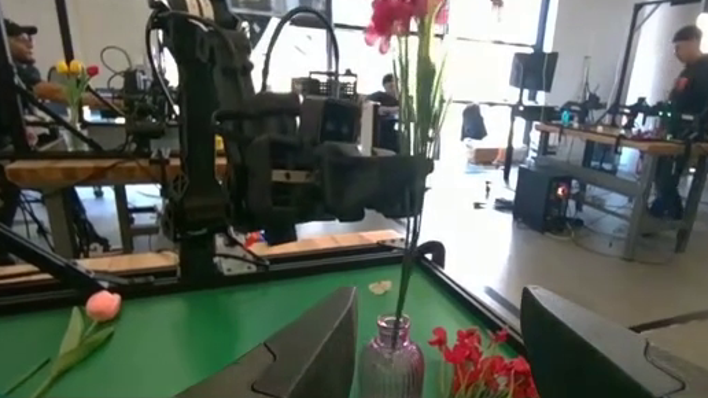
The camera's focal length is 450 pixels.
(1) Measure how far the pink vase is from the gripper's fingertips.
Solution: Around 27.3 centimeters, I'd say.
